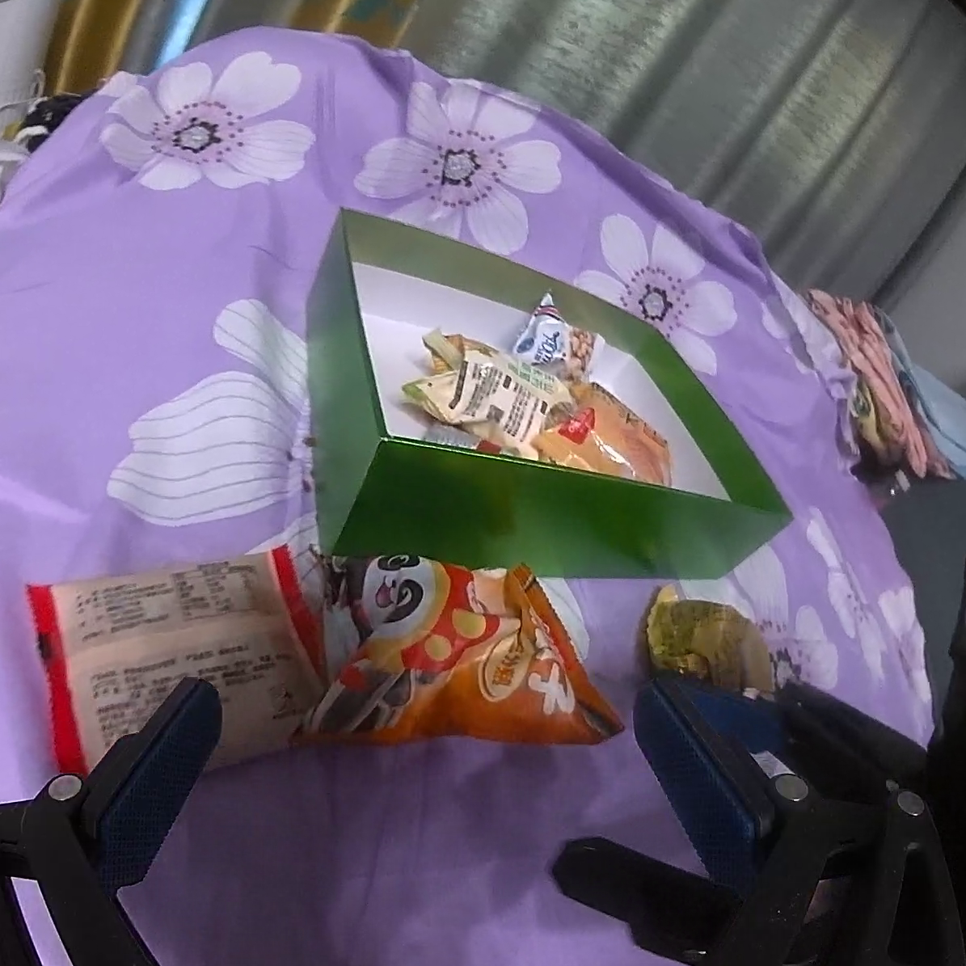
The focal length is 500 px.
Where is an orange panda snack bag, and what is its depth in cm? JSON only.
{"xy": [431, 649], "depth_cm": 12.7}
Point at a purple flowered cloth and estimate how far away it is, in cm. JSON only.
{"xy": [85, 394], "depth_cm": 17.4}
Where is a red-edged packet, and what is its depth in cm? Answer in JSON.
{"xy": [238, 624], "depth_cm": 14.4}
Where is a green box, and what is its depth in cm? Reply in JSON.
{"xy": [390, 492], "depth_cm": 15.4}
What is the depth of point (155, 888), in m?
0.093
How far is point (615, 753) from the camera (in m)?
0.184
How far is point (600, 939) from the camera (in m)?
0.127
